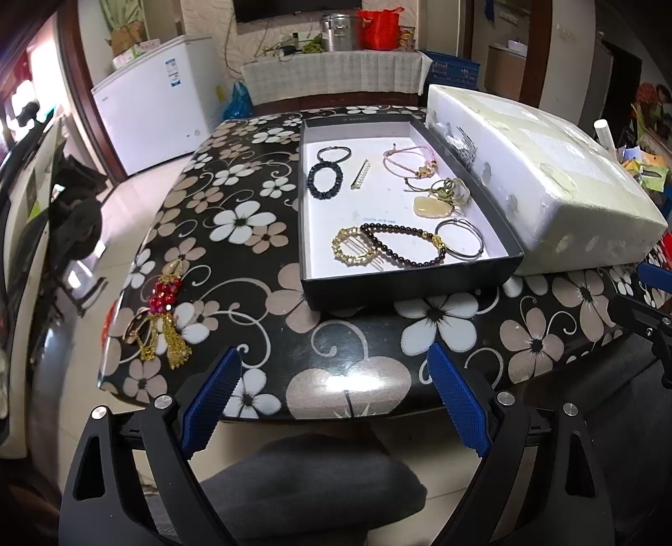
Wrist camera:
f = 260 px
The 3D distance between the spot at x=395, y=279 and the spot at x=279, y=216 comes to 0.151 m.
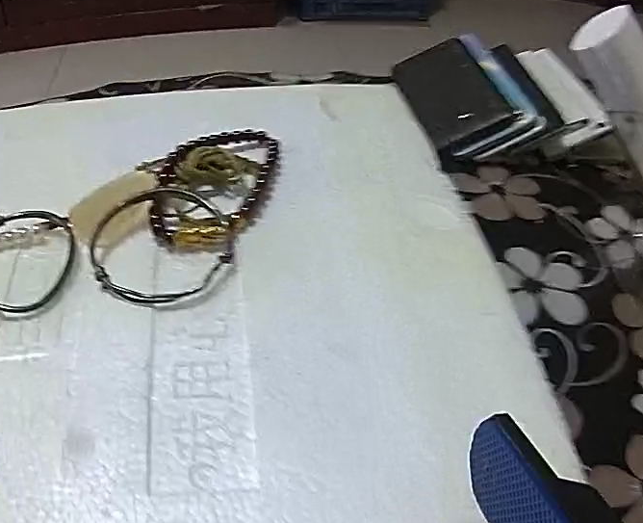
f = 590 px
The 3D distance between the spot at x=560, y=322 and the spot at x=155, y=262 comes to 0.235 m.
